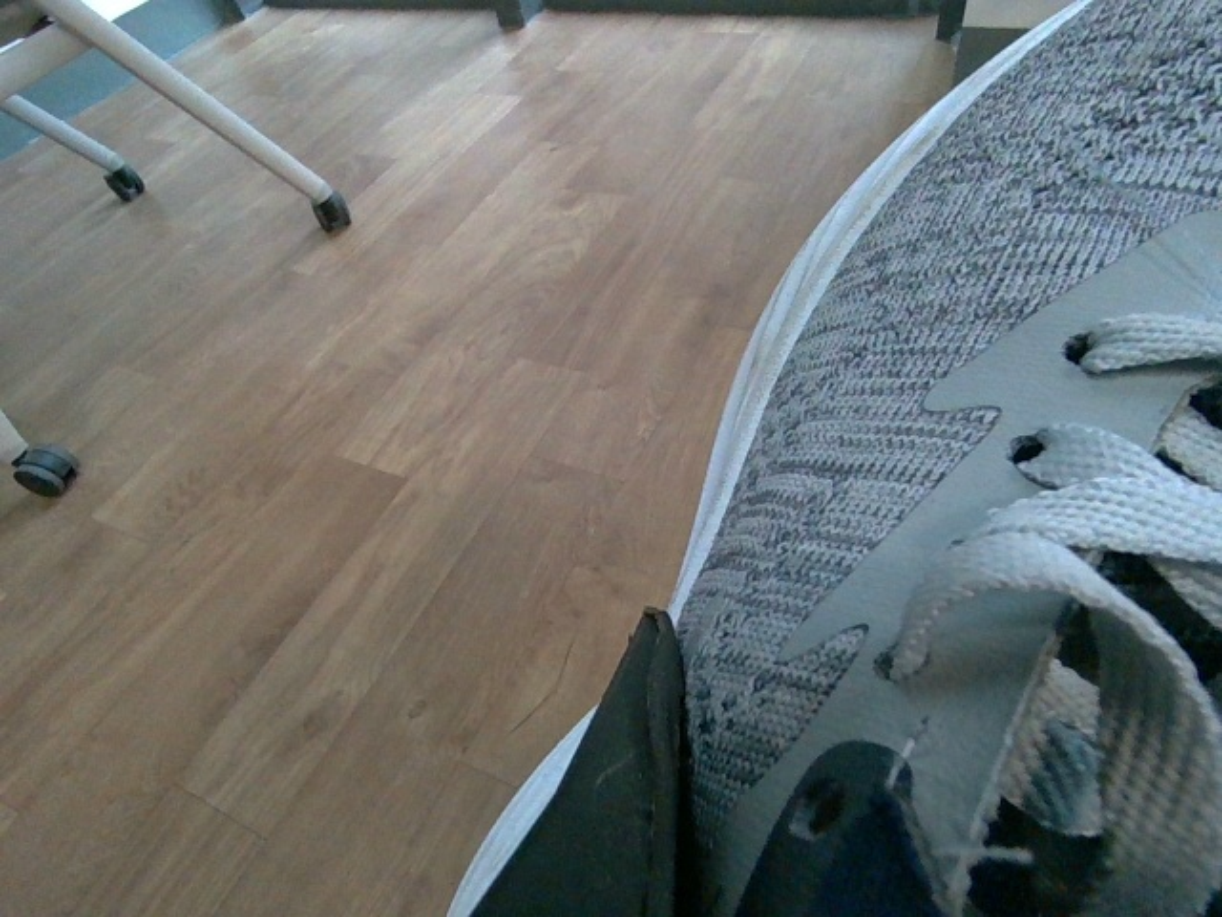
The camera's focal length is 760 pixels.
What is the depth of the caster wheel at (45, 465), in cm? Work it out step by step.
Actual size ≈ 5.5 cm
Opposite edges: (33, 491), (55, 447)
Size in the image = sqrt((55 - 33)^2 + (491 - 447)^2) = 49 px
Distance from the camera = focal length * actual size / size in the image = 760 * 5.5 / 49 = 85.3 cm
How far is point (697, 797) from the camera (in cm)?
7.4
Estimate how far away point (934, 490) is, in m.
0.08
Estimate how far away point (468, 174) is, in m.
1.19
